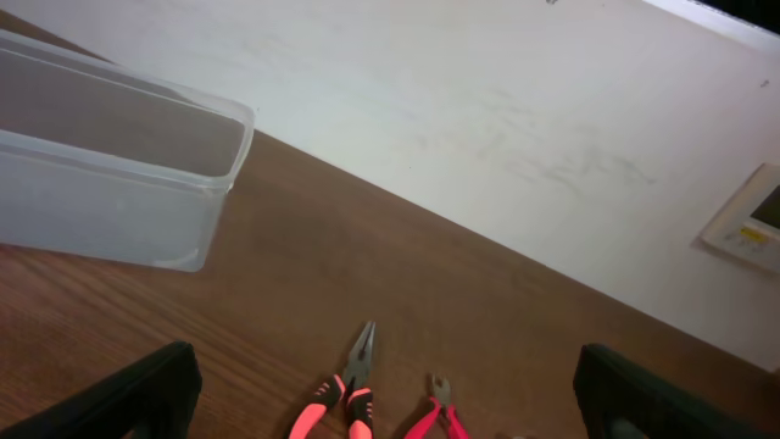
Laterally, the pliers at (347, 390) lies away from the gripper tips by 1.1 in to the left.
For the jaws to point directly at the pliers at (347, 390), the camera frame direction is down.
